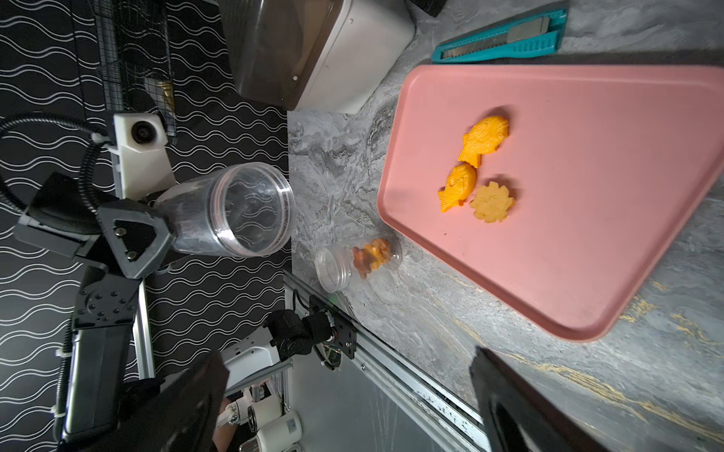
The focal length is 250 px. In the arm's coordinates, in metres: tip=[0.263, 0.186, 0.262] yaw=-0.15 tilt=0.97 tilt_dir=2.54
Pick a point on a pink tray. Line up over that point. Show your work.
Pink tray: pixel (609, 159)
Where the gripper would land: (558, 262)
Error right in the picture ≈ 0.029 m
Error up in the picture ≈ 0.089 m
Picture right, in the arm's axes = (cos(yaw), sin(yaw)) = (cos(-0.15), sin(-0.15)) = (0.989, -0.149)
Picture up, in the arm's axes = (-sin(yaw), cos(yaw)) = (0.149, 0.989)
Move = error right × picture right + error up × picture up = 0.029 × (0.989, -0.149) + 0.089 × (0.149, 0.989) = (0.042, 0.084) m
Goal = tip + move = (0.263, 0.186) + (0.042, 0.084) = (0.305, 0.270) m
Length of the move = √(0.042² + 0.084²) = 0.094 m
Lined up to begin with (within 0.02 m)? 0.094 ≥ 0.02, so no
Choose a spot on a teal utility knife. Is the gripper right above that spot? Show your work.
Teal utility knife: pixel (529, 36)
Where the gripper would land: (558, 262)
Error right in the picture ≈ -0.030 m
Error up in the picture ≈ 0.201 m
Picture right, in the arm's axes = (cos(yaw), sin(yaw)) = (cos(-0.15), sin(-0.15)) = (0.989, -0.149)
Picture up, in the arm's axes = (-sin(yaw), cos(yaw)) = (0.149, 0.989)
Move = error right × picture right + error up × picture up = -0.030 × (0.989, -0.149) + 0.201 × (0.149, 0.989) = (0.000, 0.203) m
Goal = tip + move = (0.263, 0.186) + (0.000, 0.203) = (0.263, 0.389) m
Length of the move = √(0.000² + 0.203²) = 0.203 m
Lined up (within 0.02 m)? 0.203 ≥ 0.02, so no
